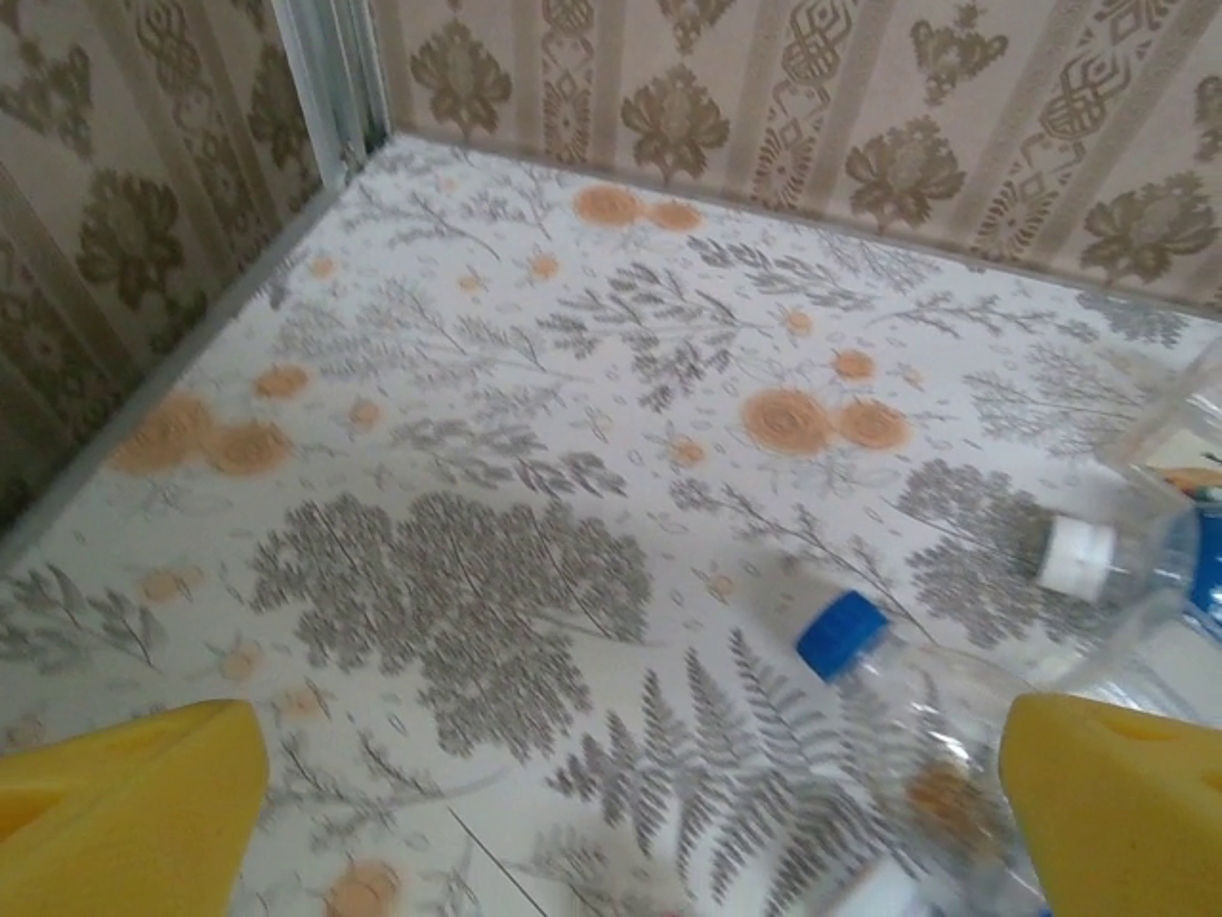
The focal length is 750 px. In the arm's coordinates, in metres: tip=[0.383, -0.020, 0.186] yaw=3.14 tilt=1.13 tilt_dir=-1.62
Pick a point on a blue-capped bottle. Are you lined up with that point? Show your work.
Blue-capped bottle: pixel (841, 637)
Spot straight below the gripper: below the image
Offset right in the image ≈ 0.081 m
Offset up in the image ≈ 0.074 m
Image right, in the arm's axes = (cos(yaw), sin(yaw)) = (cos(3.14), sin(3.14)) = (-1.000, 0.002)
Image up, in the arm's axes = (-sin(yaw), cos(yaw)) = (-0.002, -1.000)
Move = offset right * image right + offset up * image up = 0.081 * (-1.000, 0.002) + 0.074 * (-0.002, -1.000) = (-0.081, -0.074) m
New position = tip + move = (0.383, -0.020) + (-0.081, -0.074) = (0.302, -0.094) m
Length of the move = sqrt((-0.081)^2 + (-0.074)^2) = 0.110 m
Lined up (within 0.02 m)? 0.110 >= 0.02, so no
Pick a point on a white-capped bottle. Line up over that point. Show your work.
White-capped bottle: pixel (1079, 554)
Spot straight below the gripper: below the image
Offset right in the image ≈ 0.187 m
Offset up in the image ≈ 0.116 m
Image right, in the arm's axes = (cos(yaw), sin(yaw)) = (cos(3.14), sin(3.14)) = (-1.000, 0.002)
Image up, in the arm's axes = (-sin(yaw), cos(yaw)) = (-0.002, -1.000)
Move = offset right * image right + offset up * image up = 0.187 * (-1.000, 0.002) + 0.116 * (-0.002, -1.000) = (-0.187, -0.116) m
New position = tip + move = (0.383, -0.020) + (-0.187, -0.116) = (0.196, -0.136) m
Length of the move = sqrt((-0.187)^2 + (-0.116)^2) = 0.220 m
Lined up before the move (within 0.02 m)? 0.220 >= 0.02, so no
